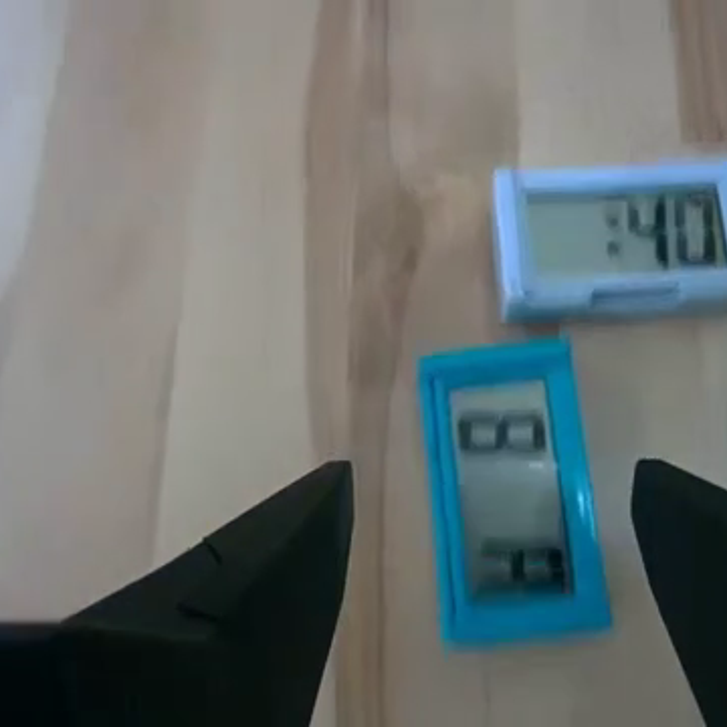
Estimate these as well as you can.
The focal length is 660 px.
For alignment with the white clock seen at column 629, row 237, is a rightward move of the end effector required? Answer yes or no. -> Yes.
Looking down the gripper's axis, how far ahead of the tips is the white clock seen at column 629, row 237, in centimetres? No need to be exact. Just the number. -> 6
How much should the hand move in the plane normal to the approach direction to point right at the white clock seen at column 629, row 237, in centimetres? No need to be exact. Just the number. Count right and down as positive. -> [3, -3]
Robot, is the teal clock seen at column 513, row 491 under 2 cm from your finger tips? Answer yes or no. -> No.
